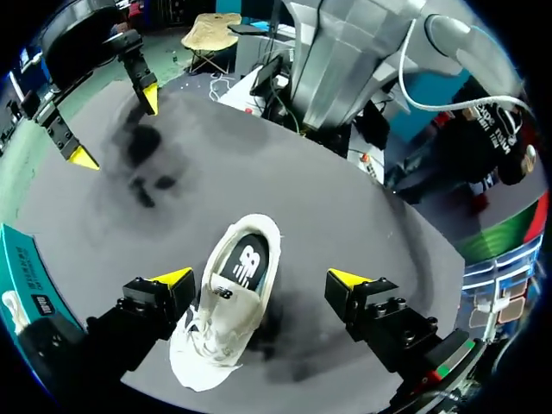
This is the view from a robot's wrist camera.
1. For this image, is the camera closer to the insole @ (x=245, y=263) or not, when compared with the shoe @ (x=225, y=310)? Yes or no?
no
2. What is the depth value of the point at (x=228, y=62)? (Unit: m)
around 1.617 m
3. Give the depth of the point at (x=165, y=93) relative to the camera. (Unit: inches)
around 15.1 in
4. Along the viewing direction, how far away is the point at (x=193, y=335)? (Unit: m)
around 0.167 m
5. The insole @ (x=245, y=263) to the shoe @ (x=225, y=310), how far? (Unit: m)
around 0.063 m
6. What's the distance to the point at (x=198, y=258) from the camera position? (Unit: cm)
around 26.8 cm
